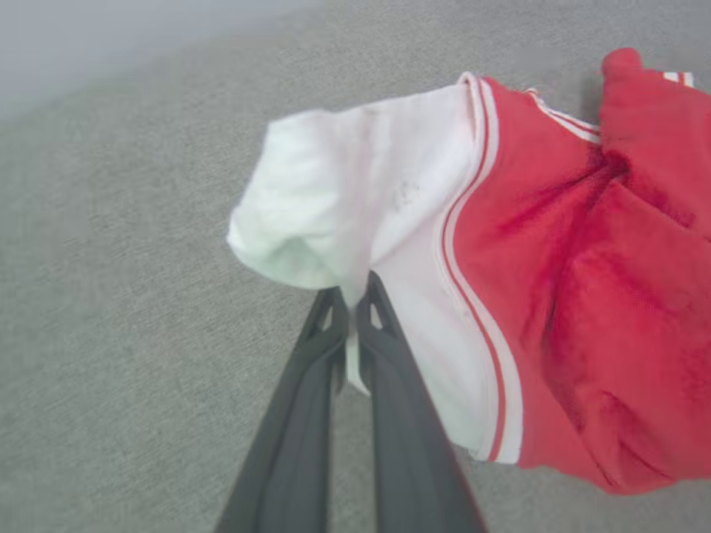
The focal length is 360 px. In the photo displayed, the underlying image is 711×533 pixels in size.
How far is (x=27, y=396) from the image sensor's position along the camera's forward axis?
0.587 ft

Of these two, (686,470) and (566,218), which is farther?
(566,218)

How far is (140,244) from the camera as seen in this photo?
0.207 meters

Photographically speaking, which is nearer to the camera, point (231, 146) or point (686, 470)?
point (686, 470)

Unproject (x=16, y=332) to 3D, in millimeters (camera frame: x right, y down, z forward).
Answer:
(-179, 35, 191)

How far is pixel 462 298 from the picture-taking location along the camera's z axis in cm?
15.7

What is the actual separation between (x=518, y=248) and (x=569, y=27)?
22.9 centimetres

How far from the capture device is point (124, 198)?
8.67 inches

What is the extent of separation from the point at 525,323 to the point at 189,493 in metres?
0.170

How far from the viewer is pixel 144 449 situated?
0.169 m

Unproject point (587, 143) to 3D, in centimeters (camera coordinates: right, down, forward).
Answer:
(13.8, -7.3, 20.5)

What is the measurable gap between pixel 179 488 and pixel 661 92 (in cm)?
31.9

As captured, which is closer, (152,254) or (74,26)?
(152,254)

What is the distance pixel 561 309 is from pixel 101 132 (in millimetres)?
301

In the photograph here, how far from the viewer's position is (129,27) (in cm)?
38.6

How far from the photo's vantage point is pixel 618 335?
14.6 centimetres

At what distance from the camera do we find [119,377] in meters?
0.181

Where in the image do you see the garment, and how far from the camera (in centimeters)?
(638,296), 14.9 centimeters
